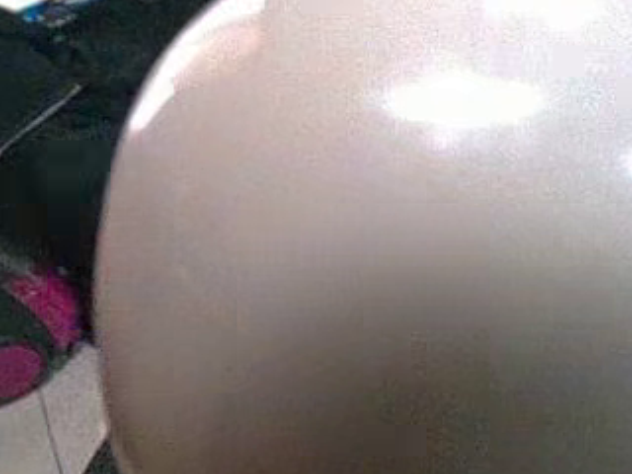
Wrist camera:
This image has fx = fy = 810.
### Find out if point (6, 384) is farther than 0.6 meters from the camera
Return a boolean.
True

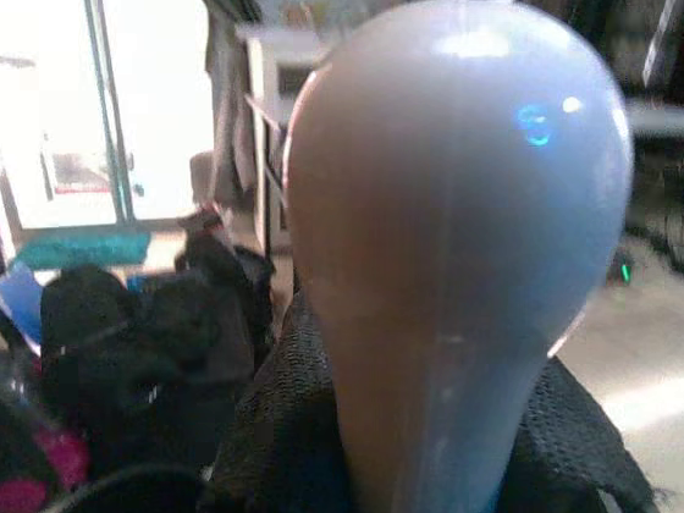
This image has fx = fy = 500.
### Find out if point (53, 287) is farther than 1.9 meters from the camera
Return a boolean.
False

